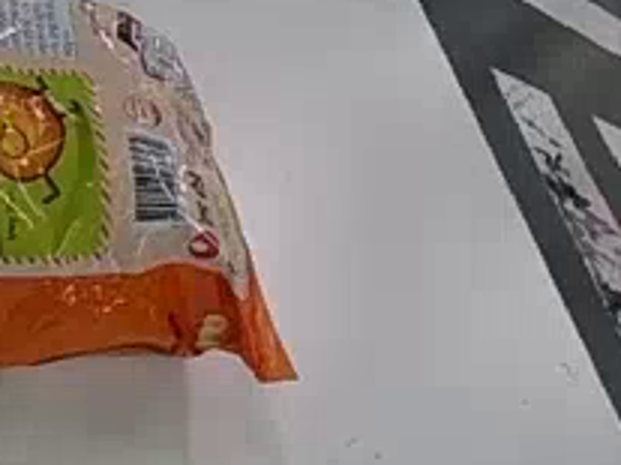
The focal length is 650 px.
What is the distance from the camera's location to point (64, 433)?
215 mm

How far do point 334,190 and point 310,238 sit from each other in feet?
0.155

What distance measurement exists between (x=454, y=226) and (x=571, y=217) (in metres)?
2.256

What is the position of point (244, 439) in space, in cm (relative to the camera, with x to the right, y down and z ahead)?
(-2.7, 8.2, 25.9)

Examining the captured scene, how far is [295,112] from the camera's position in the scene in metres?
0.404

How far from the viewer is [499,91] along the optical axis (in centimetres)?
280.4

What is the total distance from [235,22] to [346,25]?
0.119 m

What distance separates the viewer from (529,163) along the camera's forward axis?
2.576m

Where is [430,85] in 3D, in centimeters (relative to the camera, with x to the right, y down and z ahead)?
(9.2, -11.7, 53.6)

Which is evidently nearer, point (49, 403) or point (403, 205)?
point (49, 403)

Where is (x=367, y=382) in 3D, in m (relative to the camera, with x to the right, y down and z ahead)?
(0.025, 0.071, 0.320)

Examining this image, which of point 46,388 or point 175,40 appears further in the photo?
point 175,40

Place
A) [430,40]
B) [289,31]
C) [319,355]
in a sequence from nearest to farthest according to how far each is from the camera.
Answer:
[319,355] < [289,31] < [430,40]

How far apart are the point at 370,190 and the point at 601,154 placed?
298.6 cm

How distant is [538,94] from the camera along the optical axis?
304.9 centimetres

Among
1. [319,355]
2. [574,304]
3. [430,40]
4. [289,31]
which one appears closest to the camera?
[319,355]

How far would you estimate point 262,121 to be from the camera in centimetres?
37.9

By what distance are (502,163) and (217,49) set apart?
2.169 m

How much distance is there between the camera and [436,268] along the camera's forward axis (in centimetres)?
40.5

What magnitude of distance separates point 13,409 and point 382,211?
25.2cm

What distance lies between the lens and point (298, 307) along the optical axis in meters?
0.317

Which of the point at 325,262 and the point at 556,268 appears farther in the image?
the point at 556,268

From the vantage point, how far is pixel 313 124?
0.409m
